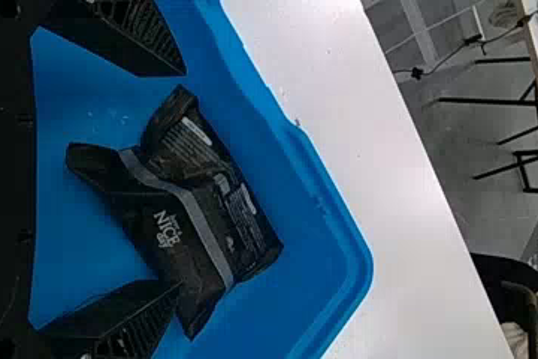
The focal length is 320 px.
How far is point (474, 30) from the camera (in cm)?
183.5
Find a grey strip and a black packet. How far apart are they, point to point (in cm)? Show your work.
Grey strip: at (141, 174), depth: about 18.3 cm
Black packet: at (172, 186), depth: about 18.5 cm
Offset across the image: about 1.9 cm
Depth offset = 18.5 - 18.3 = 0.2 cm
Straight-line distance = sqrt(offset across the image^2 + depth offset^2) = sqrt(1.9^2 + 0.2^2) = 1.9 cm
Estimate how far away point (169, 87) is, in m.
0.212
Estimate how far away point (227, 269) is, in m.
0.206
